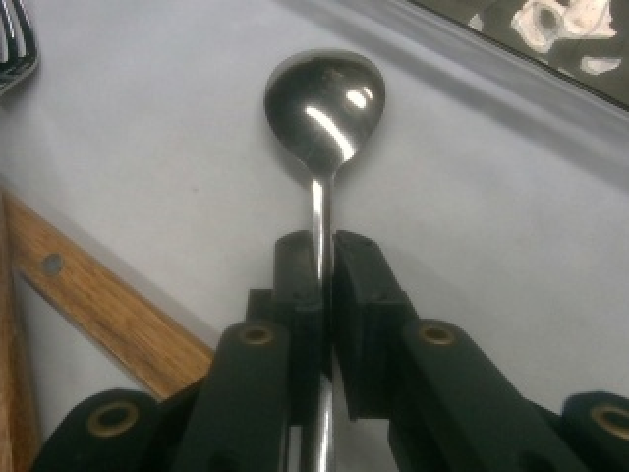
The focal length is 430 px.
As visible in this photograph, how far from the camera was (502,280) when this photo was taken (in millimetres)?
115

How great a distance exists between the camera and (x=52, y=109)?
0.447 feet

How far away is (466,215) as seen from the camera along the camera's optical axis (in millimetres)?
122

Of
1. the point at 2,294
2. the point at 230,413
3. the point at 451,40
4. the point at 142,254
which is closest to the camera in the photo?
the point at 230,413

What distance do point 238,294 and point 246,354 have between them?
5.2cm

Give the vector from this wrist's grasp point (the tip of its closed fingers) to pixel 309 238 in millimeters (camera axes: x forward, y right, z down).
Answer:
(-18, -2, -6)

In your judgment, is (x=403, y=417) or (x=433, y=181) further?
(x=433, y=181)

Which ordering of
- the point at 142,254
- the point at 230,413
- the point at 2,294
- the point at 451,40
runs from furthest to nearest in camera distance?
the point at 451,40 > the point at 142,254 > the point at 2,294 > the point at 230,413

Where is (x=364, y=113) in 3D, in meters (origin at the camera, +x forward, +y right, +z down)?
(0.108, 0.012, -0.031)

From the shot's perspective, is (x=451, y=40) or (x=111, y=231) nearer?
(x=111, y=231)

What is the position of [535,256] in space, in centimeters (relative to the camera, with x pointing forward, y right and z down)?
(11.8, 5.9, 0.6)

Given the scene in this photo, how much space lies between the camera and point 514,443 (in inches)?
1.93

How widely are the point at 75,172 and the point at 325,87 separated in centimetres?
8.1

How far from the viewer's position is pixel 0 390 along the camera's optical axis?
8.8 centimetres

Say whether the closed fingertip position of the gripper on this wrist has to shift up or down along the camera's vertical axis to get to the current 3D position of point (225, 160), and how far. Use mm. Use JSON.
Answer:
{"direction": "up", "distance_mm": 30}

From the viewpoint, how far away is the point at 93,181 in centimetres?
12.6

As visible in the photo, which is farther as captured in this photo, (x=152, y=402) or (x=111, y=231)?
(x=111, y=231)

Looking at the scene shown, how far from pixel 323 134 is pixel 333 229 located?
24 millimetres

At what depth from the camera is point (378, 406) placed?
0.244 feet

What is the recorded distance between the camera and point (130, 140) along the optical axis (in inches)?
5.17

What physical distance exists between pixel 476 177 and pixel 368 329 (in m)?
0.073

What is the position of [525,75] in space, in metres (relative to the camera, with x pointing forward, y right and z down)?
(0.141, 0.067, -0.051)

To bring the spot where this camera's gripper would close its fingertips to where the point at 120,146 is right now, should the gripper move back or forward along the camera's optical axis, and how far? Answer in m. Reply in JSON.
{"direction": "forward", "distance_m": 0.018}

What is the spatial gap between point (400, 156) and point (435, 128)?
0.049ft

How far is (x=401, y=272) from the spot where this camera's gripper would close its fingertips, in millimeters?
23

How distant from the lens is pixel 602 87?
0.132 m

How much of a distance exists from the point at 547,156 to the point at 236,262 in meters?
0.095
